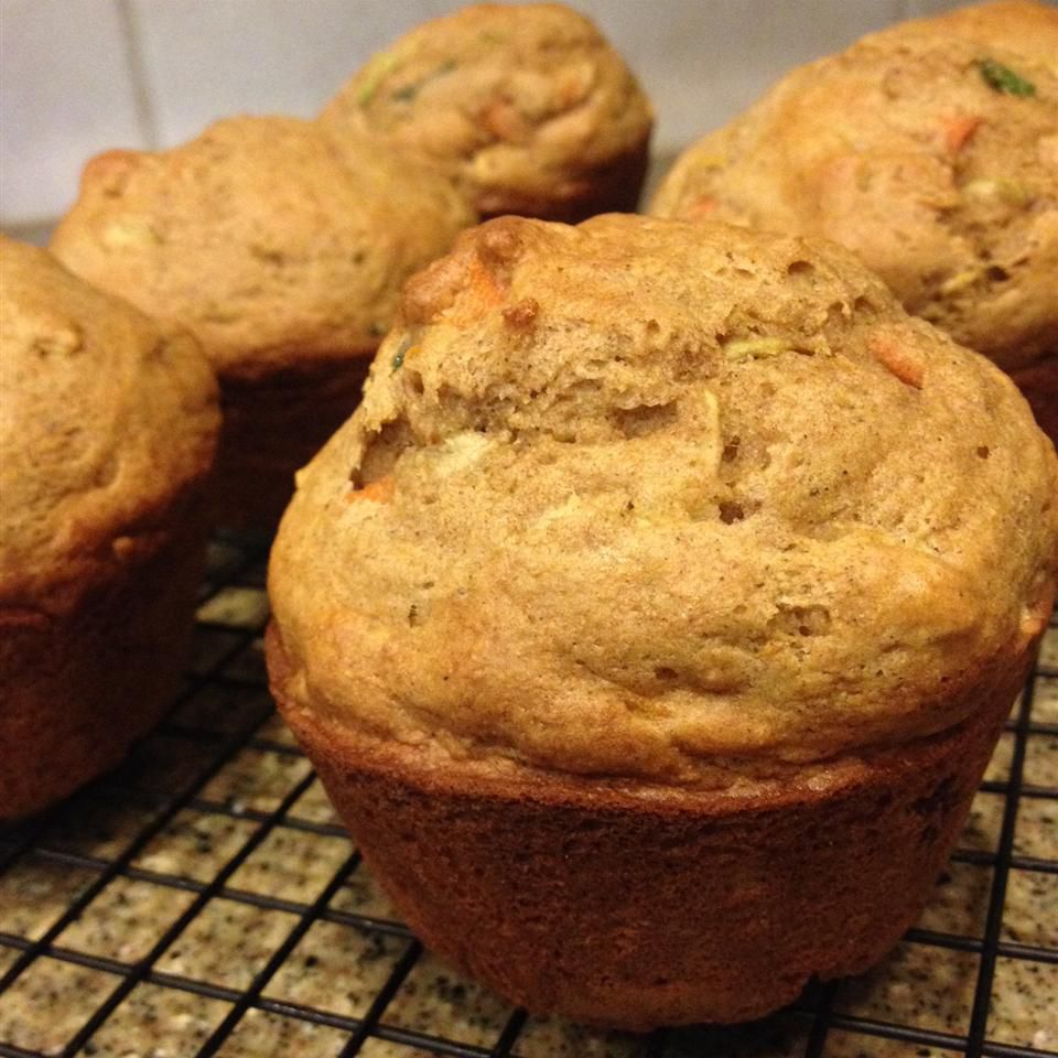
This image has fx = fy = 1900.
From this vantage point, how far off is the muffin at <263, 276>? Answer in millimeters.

300 millimeters.

